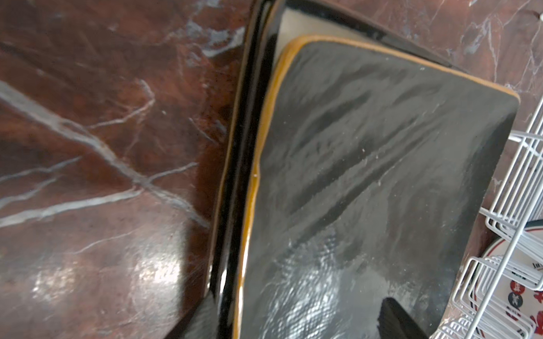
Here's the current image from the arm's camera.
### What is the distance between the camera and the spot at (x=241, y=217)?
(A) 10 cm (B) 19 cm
(A) 10 cm

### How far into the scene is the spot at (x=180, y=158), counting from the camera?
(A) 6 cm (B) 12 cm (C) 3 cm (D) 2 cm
(B) 12 cm

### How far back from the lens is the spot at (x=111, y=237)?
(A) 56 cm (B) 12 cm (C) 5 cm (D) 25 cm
(B) 12 cm

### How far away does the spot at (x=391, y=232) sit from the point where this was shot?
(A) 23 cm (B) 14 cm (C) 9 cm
(B) 14 cm

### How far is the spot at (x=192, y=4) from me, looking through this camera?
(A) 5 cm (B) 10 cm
(B) 10 cm

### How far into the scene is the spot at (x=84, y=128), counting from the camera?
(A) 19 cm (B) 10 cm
(B) 10 cm

